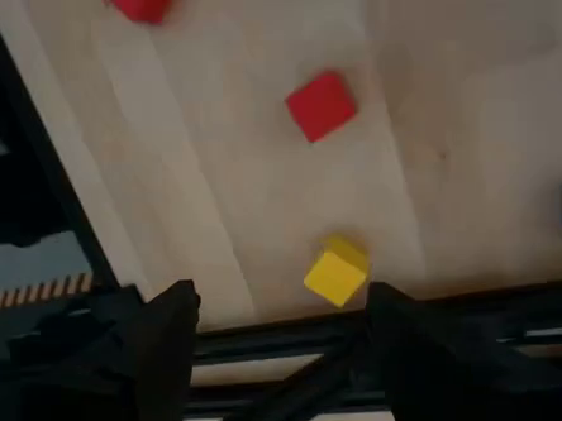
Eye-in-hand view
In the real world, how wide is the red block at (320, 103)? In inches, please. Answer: roughly 1.3 in
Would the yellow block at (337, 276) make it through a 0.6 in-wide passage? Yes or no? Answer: No.
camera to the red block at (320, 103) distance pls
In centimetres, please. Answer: Depth: 22.3 cm.
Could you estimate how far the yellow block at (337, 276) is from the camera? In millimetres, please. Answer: Looks like 256 mm.
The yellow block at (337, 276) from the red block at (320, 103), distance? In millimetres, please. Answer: Roughly 105 mm in a straight line.
